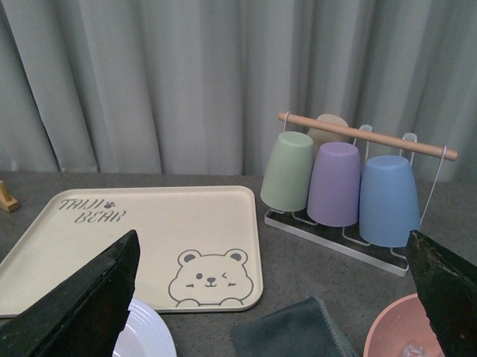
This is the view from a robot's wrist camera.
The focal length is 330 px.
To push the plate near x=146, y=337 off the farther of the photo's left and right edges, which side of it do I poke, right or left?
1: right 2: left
2
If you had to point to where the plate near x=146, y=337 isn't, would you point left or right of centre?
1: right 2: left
1
